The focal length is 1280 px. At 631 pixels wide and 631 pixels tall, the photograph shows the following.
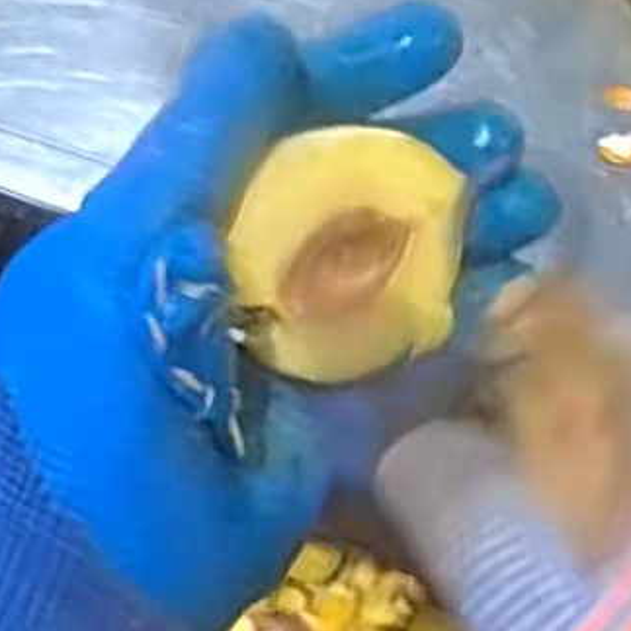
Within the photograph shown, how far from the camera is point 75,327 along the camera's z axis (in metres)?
0.25

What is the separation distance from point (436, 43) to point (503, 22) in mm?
173

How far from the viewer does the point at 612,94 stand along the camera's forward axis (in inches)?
17.11

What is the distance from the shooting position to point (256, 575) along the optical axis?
0.27 metres

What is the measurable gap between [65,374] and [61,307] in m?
0.01

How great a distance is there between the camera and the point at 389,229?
0.911ft

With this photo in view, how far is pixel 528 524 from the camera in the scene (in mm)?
240

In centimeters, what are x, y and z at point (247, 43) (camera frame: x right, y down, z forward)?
(-1.4, -5.6, 25.9)

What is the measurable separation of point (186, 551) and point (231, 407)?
2.9cm

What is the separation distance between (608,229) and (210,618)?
8.43 inches

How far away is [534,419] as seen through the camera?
0.24 metres

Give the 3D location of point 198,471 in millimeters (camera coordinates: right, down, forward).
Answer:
(-22, 30, 255)

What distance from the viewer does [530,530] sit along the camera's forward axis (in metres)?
0.24

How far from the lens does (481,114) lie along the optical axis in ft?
0.95

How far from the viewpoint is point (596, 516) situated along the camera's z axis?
0.24 m

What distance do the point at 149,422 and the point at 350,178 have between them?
66 mm

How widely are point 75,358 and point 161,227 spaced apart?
30mm

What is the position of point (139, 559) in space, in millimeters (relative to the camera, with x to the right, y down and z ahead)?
(-33, 46, 253)
